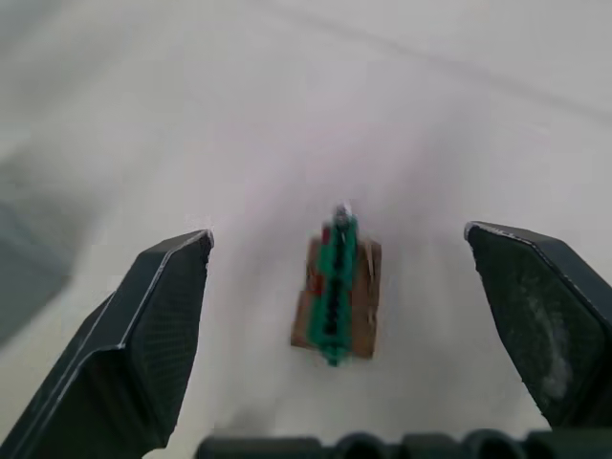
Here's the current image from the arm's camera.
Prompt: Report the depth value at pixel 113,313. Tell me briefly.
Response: The estimated depth of pixel 113,313 from the camera is 62 mm.

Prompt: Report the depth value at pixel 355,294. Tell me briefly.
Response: The estimated depth of pixel 355,294 from the camera is 118 mm.

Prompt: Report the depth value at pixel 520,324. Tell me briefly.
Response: The estimated depth of pixel 520,324 from the camera is 77 mm.

